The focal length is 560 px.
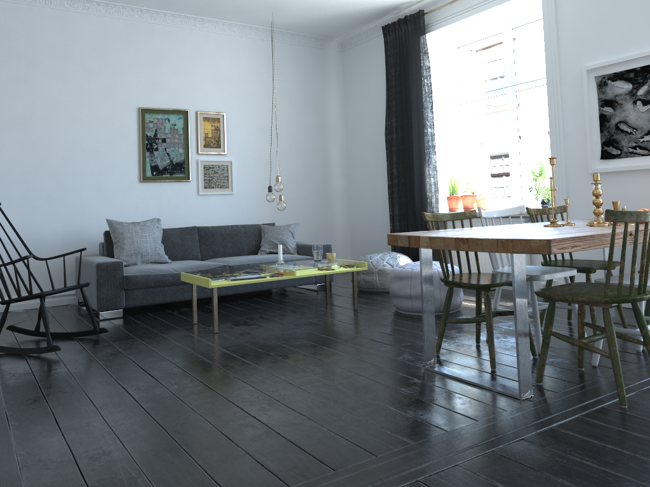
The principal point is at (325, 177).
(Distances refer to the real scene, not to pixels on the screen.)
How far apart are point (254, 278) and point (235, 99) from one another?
3.08 m

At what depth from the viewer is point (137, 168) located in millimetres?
6018

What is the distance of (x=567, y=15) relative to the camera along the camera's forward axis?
481cm

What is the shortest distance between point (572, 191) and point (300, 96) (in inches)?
143

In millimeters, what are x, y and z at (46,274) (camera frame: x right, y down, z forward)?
(-2727, 954, 5476)

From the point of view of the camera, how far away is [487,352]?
3.25 meters

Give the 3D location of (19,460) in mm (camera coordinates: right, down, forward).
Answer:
(-1109, 1031, 2033)

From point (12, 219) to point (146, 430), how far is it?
12.7 feet

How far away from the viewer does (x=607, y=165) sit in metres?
4.52

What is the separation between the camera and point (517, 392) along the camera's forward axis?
2.52 meters

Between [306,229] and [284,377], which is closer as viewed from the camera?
[284,377]

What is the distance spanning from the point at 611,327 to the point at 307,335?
202cm

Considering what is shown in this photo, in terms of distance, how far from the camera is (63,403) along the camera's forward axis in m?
2.63

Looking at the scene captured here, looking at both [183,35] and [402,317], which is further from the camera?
[183,35]

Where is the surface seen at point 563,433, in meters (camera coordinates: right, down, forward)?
(0.89, 0.96, 2.09)

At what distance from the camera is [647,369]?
280cm

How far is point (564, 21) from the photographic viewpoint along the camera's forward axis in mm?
4832

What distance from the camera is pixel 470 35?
631 centimetres

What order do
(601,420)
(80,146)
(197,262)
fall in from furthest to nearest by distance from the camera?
(80,146) → (197,262) → (601,420)

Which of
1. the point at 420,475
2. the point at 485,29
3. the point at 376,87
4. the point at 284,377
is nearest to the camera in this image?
the point at 420,475

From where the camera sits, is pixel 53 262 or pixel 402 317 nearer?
pixel 402 317

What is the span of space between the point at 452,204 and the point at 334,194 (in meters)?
1.78

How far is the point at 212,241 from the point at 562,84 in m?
3.77
